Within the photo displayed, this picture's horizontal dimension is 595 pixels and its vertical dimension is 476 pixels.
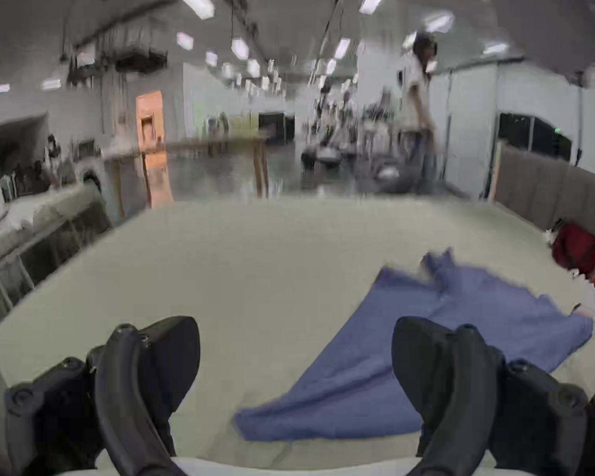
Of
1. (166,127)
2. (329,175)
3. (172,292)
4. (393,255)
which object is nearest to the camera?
(172,292)

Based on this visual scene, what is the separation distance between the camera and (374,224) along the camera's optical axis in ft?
2.676

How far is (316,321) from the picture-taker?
41.8cm

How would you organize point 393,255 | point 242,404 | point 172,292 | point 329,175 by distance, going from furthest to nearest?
1. point 329,175
2. point 393,255
3. point 172,292
4. point 242,404

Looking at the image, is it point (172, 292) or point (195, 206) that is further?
point (195, 206)

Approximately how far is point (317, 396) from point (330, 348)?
0.309 feet

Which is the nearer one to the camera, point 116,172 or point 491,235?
point 491,235

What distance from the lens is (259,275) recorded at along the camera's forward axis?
21.82 inches

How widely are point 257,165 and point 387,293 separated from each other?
1612 mm

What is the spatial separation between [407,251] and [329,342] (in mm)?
416

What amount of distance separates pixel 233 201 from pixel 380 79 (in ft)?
18.834

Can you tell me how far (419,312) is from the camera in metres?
0.406

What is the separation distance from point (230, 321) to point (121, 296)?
1.033 feet

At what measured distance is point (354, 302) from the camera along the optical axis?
46.0 centimetres

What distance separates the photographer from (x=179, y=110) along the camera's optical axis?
5376 millimetres

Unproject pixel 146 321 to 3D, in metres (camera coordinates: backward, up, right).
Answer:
(-0.386, -0.187, -0.321)

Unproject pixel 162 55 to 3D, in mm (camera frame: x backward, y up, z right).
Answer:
(-4333, 5423, -4140)

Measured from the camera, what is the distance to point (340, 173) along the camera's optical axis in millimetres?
3693

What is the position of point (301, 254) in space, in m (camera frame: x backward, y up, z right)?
(-0.643, -0.047, 0.011)

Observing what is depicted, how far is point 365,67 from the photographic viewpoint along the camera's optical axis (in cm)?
444.2

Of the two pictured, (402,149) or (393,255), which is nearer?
(393,255)

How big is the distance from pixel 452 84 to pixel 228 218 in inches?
142.29

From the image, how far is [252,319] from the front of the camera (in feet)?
1.383
